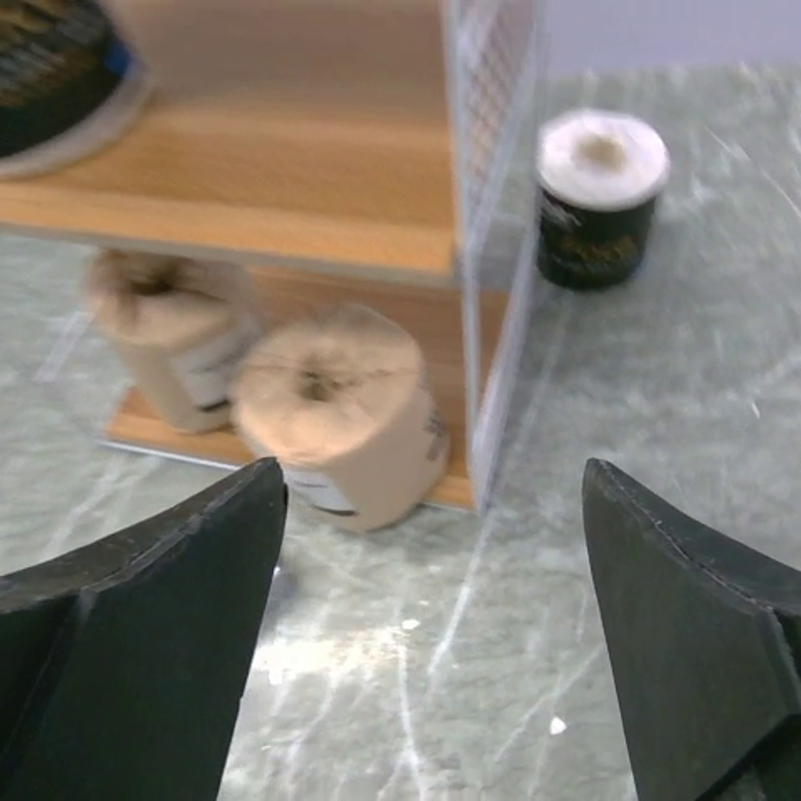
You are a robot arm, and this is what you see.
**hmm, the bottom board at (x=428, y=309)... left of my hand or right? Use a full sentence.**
Relative to my fingers, the bottom board at (x=428, y=309) is on my left.

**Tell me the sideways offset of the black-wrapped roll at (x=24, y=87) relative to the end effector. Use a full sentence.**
Seen from the wrist camera, the black-wrapped roll at (x=24, y=87) is offset from the fingertips by 17.0 cm left.

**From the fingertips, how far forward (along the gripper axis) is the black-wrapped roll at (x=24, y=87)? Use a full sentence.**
The approach-axis offset between the TCP and the black-wrapped roll at (x=24, y=87) is 18.0 cm.

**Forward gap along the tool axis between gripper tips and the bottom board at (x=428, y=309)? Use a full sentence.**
The along-axis distance from the fingertips to the bottom board at (x=428, y=309) works out to 31.9 cm.

